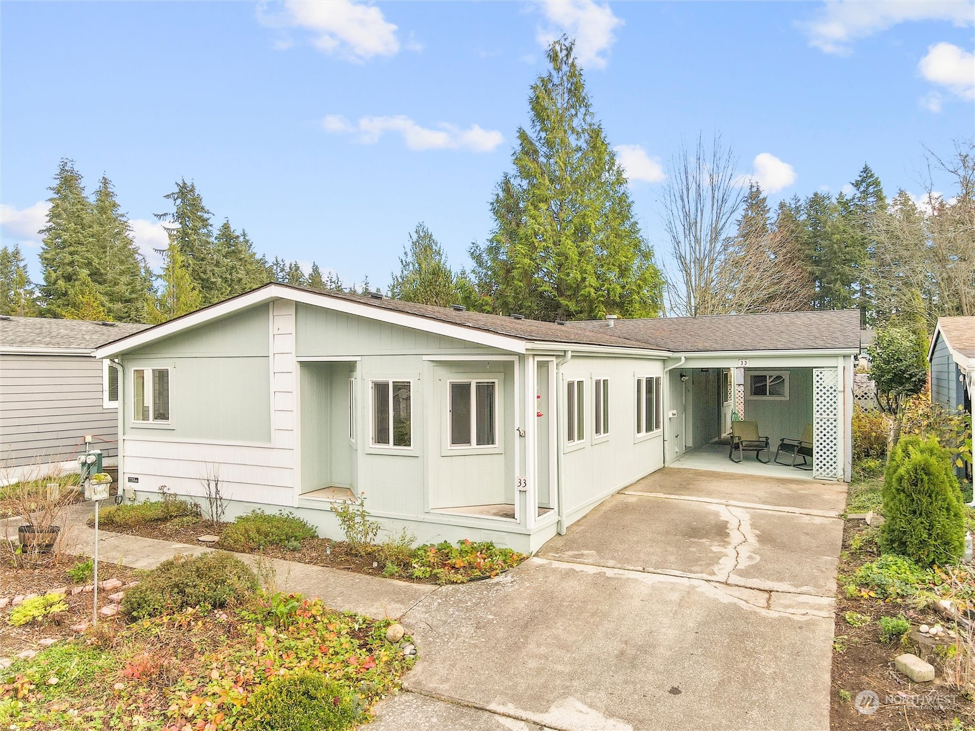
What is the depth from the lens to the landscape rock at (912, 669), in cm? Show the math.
Opposite edges: (896, 657), (933, 679)
Physical span across the line of sight: about 31.2 cm
Apparent span = sqrt((933 - 896)^2 + (679 - 657)^2) = 43 px
Focal length: about 560 px
Depth = focal length * physical span / apparent span = 560 * 31.2 / 43 = 406.3 cm
